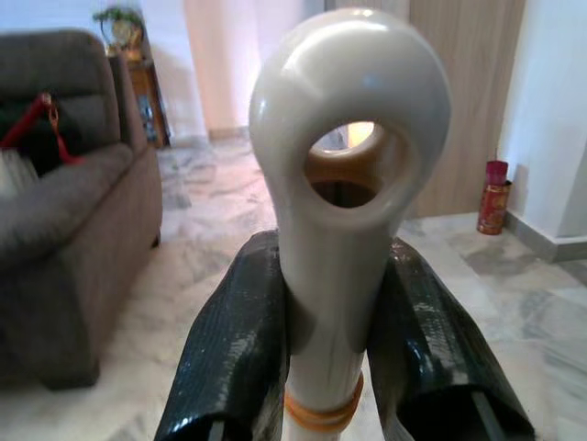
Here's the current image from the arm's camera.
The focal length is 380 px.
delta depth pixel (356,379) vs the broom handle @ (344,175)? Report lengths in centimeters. 3.2 cm.
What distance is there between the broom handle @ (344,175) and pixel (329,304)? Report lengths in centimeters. About 2.4 cm.
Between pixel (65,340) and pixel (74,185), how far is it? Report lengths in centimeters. 39.1 cm or so.
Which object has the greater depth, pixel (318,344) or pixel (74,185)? That would be pixel (74,185).
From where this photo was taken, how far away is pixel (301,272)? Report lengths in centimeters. 6.7 cm, roughly.
